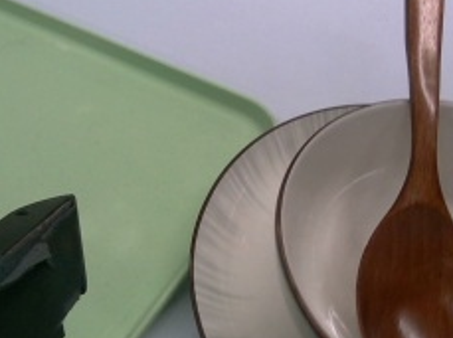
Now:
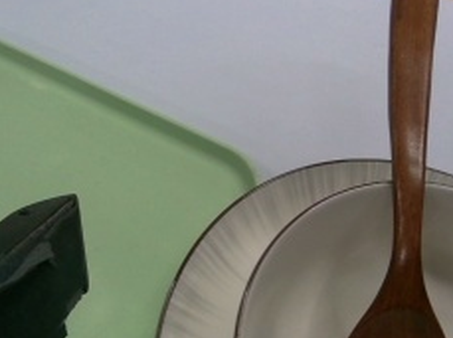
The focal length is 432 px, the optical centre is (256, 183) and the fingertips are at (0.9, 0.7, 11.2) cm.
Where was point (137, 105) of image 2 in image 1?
[159, 61]
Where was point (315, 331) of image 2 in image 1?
[337, 241]
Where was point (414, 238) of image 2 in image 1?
[431, 144]
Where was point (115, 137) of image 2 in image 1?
[138, 91]
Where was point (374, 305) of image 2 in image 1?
[394, 207]
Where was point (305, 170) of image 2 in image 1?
[322, 113]
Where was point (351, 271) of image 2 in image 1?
[368, 190]
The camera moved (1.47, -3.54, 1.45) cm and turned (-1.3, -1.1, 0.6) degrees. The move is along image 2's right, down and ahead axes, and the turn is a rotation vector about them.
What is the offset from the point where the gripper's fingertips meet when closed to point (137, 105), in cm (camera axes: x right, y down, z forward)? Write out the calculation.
Match in image 1: (159, 61)
Lens distortion: small
Without the rotation = (159, 61) rotated by (1.3, 1.1, -0.6) degrees = (166, 52)
Disparity in y = 52 - 105 = -53 px
Pixels from centre = 52 - 183 = -131 px
Depth = (focal length * move down - pixels from centre * move ahead) / disparity = (432 * (-3.54) - (-131) * 1.45) / (-53) = (-1529.28 - (-189.95)) / (-53) = -1339.33 / (-53) = 25.3 cm
Right of the camera = (x - centre x) * depth / focal length = (137 - 256) * 25.3 / 432 = -7.0 cm
Down from the camera = (y - centre y) * depth / focal length = (105 - 183) * 25.3 / 432 = -4.6 cm
Offset = (right, down, depth) - fingertips = (-7.0, -4.6, 25.3) - (0.9, 0.7, 11.2) = (-7.9, -5.3, 14.1) cm
Would closing now pinch that exact spot? no
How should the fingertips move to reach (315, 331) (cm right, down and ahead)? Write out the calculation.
Match in image 1: (337, 241)
Lens distortion: small
Without the rotation = (337, 241) rotated by (1.3, 1.1, -0.6) degrees = (346, 230)
Disparity in y = 230 - 331 = -101 px
Pixels from centre = 230 - 183 = 47 px
Depth = (focal length * move down - pixels from centre * move ahead) / disparity = (432 * (-3.54) - 47 * 1.45) / (-101) = (-1529.28 - 68.15) / (-101) = -1597.43 / (-101) = 15.8 cm
Right of the camera = (x - centre x) * depth / focal length = (315 - 256) * 15.8 / 432 = 2.2 cm
Down from the camera = (y - centre y) * depth / focal length = (331 - 183) * 15.8 / 432 = 5.4 cm
Offset = (right, down, depth) - fingertips = (2.2, 5.4, 15.8) - (0.9, 0.7, 11.2) = (1.3, 4.7, 4.6) cm
Would closing now pinch that exact spot? no
